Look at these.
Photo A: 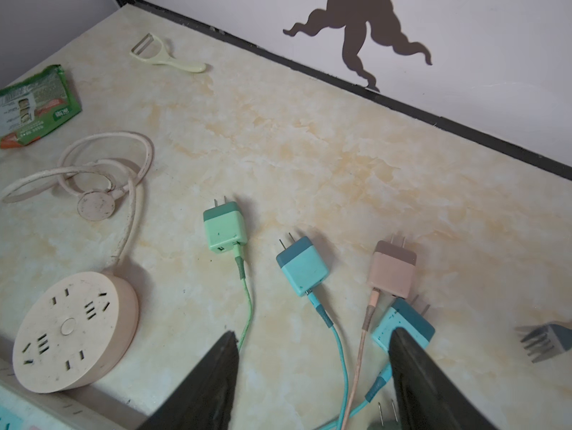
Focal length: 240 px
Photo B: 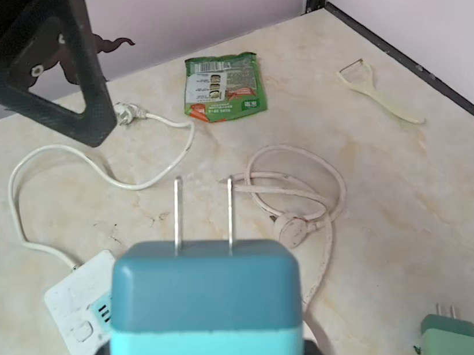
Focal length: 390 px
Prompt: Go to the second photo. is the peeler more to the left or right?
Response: Right.

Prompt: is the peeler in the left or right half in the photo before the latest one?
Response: Left.

